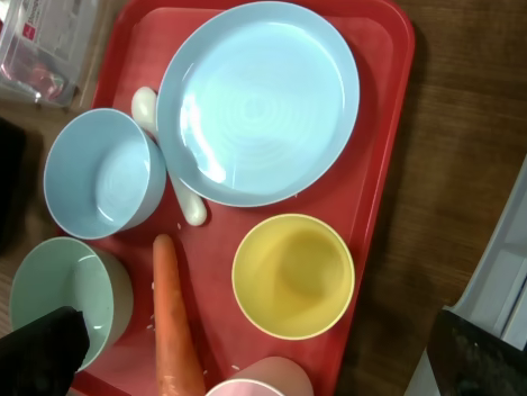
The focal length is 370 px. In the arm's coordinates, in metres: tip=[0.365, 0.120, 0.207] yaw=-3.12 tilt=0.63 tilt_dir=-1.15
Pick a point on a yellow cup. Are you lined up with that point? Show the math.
Yellow cup: at (293, 276)
Where the gripper would land if lowered straight down: (324, 274)
Error right in the picture ~ -0.024 m
Error up in the picture ~ -0.002 m
Picture right, in the arm's axes = (cos(yaw), sin(yaw)) = (cos(-3.12), sin(-3.12)) = (-1.000, -0.022)
Picture up, in the arm's axes = (-sin(yaw), cos(yaw)) = (0.022, -1.000)
Move = error right * picture right + error up * picture up = -0.024 * (-1.000, -0.022) + (-0.002) * (0.022, -1.000) = (0.024, 0.003) m
Goal = tip + move = (0.365, 0.120) + (0.024, 0.003) = (0.389, 0.123) m
Length of the move = sqrt(0.024**2 + 0.003**2) = 0.024 m
Lined up (within 0.02 m)? 0.024 >= 0.02, so no
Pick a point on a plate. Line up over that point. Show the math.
Plate: at (257, 98)
Where the gripper would land if lowered straight down: (324, 274)
Error right in the picture ~ -0.058 m
Error up in the picture ~ 0.153 m
Picture right, in the arm's axes = (cos(yaw), sin(yaw)) = (cos(-3.12), sin(-3.12)) = (-1.000, -0.022)
Picture up, in the arm's axes = (-sin(yaw), cos(yaw)) = (0.022, -1.000)
Move = error right * picture right + error up * picture up = -0.058 * (-1.000, -0.022) + 0.153 * (0.022, -1.000) = (0.061, -0.152) m
Goal = tip + move = (0.365, 0.120) + (0.061, -0.152) = (0.426, -0.032) m
Length of the move = sqrt(0.061**2 + (-0.152)**2) = 0.164 m
Lined up before moving (within 0.02 m)? 0.164 >= 0.02, so no
